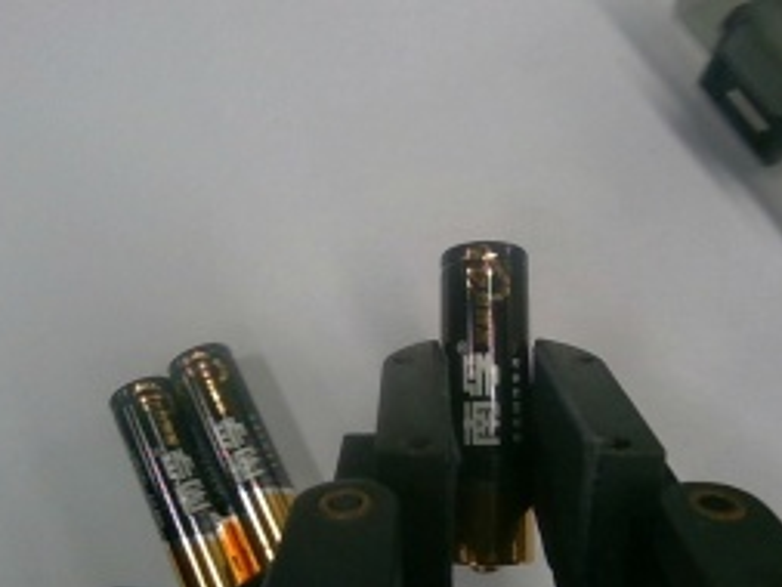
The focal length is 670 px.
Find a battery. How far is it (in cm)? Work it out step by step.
Location: (211, 551)
Edges: (148, 502), (216, 472)
Size in the image = sqrt((216 - 148)^2 + (502 - 472)^2) = 74 px
Physical size ≈ 1.5 cm
Distance from the camera = focal length * physical size / size in the image = 670 * 1.5 / 74 = 13.6 cm
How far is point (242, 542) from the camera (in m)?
0.130
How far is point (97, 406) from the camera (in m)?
0.153
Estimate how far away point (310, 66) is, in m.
0.174
